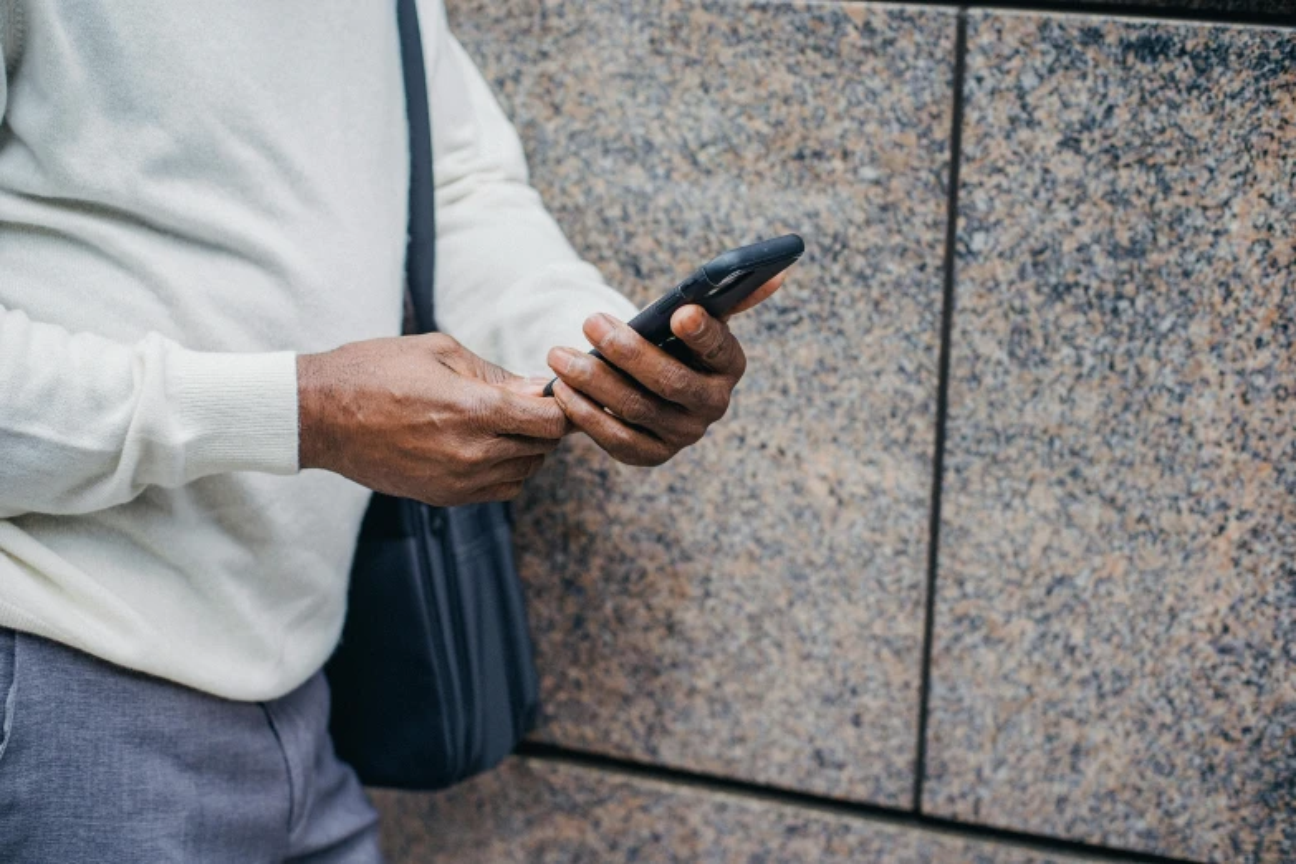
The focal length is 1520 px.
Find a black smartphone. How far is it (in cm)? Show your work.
Pixel: (714, 290)
Edge pixels: (545, 393), (800, 237)
Apparent size = sqrt((800 - 545)^2 + (393 - 237)^2) = 299 px
True size: about 14.5 cm
Depth = focal length * true size / apparent size = 1520 * 14.5 / 299 = 73.7 cm
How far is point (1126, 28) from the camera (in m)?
0.893
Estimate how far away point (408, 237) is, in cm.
88.9
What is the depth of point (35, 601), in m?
0.761
